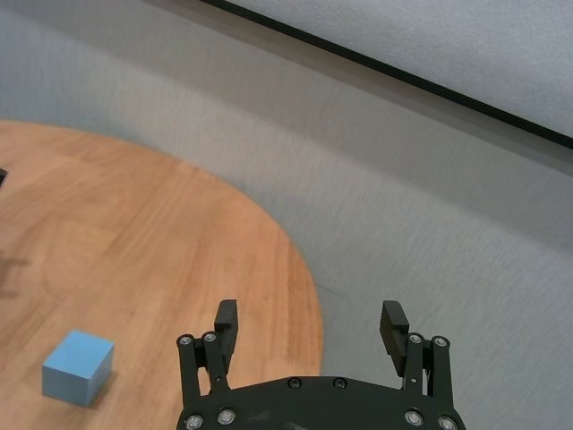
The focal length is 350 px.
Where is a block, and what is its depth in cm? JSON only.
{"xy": [76, 369], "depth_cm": 21.0}
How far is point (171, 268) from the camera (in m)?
0.358
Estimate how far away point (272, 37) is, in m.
0.475
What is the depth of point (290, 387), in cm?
10.7
